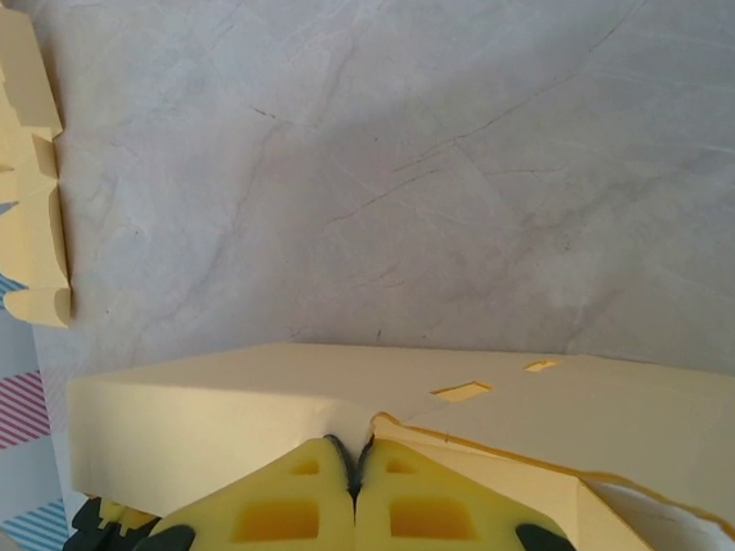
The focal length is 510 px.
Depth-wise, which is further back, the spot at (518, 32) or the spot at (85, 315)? spot at (85, 315)
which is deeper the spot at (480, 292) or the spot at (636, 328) spot at (480, 292)
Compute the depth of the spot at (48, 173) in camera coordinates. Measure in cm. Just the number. 45.4
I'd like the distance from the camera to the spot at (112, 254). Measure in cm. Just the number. 40.6
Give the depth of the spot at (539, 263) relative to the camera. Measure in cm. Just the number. 16.9
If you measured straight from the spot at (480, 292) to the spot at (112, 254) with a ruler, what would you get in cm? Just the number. 33.6
